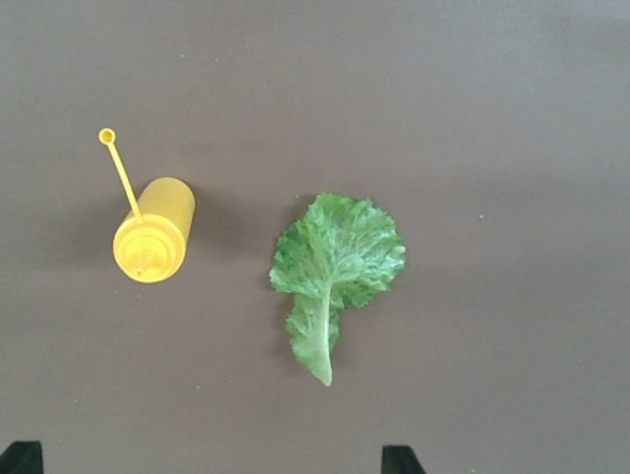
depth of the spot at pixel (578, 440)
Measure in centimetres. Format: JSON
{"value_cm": 63.7}
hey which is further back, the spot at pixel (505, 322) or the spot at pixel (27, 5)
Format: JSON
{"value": "spot at pixel (505, 322)"}
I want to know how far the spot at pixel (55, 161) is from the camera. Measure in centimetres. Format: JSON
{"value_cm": 47.8}
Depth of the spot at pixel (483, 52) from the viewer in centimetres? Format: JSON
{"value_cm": 50.9}
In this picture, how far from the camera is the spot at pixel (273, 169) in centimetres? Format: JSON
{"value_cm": 50.9}
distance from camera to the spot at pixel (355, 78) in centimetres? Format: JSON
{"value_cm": 49.8}
